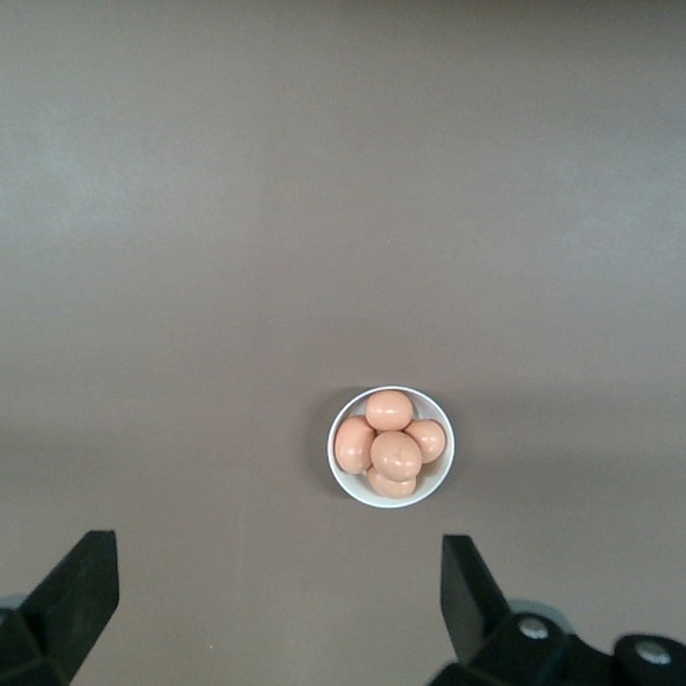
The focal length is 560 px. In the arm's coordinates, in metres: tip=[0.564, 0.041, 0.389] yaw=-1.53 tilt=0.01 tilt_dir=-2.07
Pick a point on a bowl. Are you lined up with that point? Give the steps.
Bowl: at (433, 472)
Spot straight below the gripper: (304, 358)
Offset right in the image ≈ 0.124 m
Offset up in the image ≈ -0.107 m
Image right, in the arm's axes = (cos(yaw), sin(yaw)) = (cos(-1.53), sin(-1.53)) = (0.041, -0.999)
Image up, in the arm's axes = (-sin(yaw), cos(yaw)) = (0.999, 0.041)
Move = offset right × image right + offset up × image up = 0.124 × (0.041, -0.999) + (-0.107) × (0.999, 0.041) = (-0.102, -0.128) m
New position = tip + move = (0.564, 0.041) + (-0.102, -0.128) = (0.462, -0.087) m
Length of the move = √((-0.102)² + (-0.128)²) = 0.164 m
Lined up (within 0.02 m)? 0.164 ≥ 0.02, so no
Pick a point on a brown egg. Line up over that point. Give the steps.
Brown egg: at (426, 432)
Spot straight below the gripper: (304, 358)
Offset right in the image ≈ 0.114 m
Offset up in the image ≈ -0.066 m
Image right, in the arm's axes = (cos(yaw), sin(yaw)) = (cos(-1.53), sin(-1.53)) = (0.041, -0.999)
Image up, in the arm's axes = (-sin(yaw), cos(yaw)) = (0.999, 0.041)
Move = offset right × image right + offset up × image up = 0.114 × (0.041, -0.999) + (-0.066) × (0.999, 0.041) = (-0.061, -0.117) m
New position = tip + move = (0.564, 0.041) + (-0.061, -0.117) = (0.503, -0.076) m
Length of the move = √((-0.061)² + (-0.117)²) = 0.132 m
Lined up before the move (within 0.02 m)? 0.132 ≥ 0.02, so no
